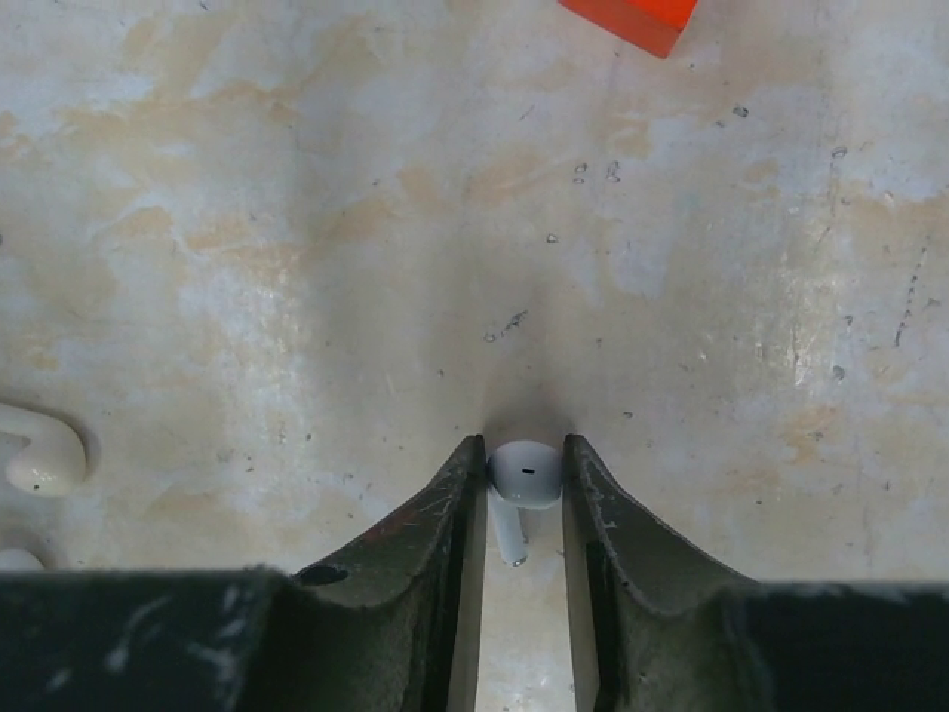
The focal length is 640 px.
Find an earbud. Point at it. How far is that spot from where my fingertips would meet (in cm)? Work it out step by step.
Where the fingertips would meet: at (527, 449), depth ≈ 14.9 cm
Earbud: at (48, 466), depth ≈ 15.0 cm
Ahead = object depth − fingertip depth = 15.0 − 14.9 = 0.1 cm
Right of the fingertips ≈ -11.3 cm
Down from the fingertips ≈ 0.5 cm
Distance = √(ahead² + right² + down²) = √(0.1² + (-11.3)² + 0.5²) = 11.3 cm
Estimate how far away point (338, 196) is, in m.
0.14
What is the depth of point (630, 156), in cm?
13.5
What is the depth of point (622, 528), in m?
0.09
